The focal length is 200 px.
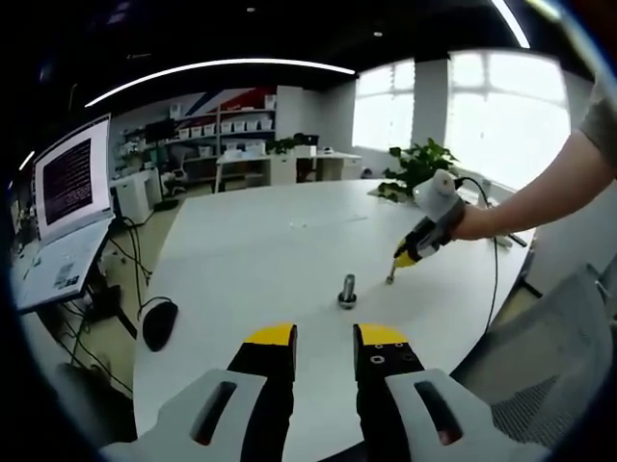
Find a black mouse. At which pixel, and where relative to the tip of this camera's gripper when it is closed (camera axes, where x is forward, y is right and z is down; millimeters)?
(159, 324), offset (123, -281, 106)

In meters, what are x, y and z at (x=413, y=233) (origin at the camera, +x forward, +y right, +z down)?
(0.370, 0.178, -0.005)

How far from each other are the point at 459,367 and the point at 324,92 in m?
6.27

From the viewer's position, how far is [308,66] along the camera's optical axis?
3.84 m

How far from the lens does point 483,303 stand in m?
0.35

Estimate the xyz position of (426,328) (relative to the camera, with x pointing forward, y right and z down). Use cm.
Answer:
(31.2, 19.3, 17.1)

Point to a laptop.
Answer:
(60,265)

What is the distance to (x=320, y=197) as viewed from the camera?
0.98 meters

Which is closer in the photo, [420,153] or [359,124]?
[420,153]

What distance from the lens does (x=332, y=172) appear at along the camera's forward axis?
11.576 feet

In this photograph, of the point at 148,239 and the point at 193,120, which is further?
the point at 193,120

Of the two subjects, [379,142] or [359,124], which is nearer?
[379,142]

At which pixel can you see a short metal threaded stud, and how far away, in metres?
(346, 288), 0.353 metres

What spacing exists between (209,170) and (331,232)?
494.3cm

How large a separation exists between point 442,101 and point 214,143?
16.144 feet

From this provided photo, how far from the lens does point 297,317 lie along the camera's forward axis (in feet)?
1.12

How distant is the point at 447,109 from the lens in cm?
193.0

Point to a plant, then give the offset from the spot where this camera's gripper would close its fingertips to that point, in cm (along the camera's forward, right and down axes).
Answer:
(416, 163), offset (80.6, 49.8, -42.8)

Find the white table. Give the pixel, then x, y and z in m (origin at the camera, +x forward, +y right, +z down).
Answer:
(251,251), at (0.521, -0.187, 0.042)

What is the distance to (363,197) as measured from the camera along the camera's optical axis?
101.3cm

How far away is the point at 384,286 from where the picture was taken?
42.2cm

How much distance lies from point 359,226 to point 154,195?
3776 mm

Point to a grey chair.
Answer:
(553, 366)
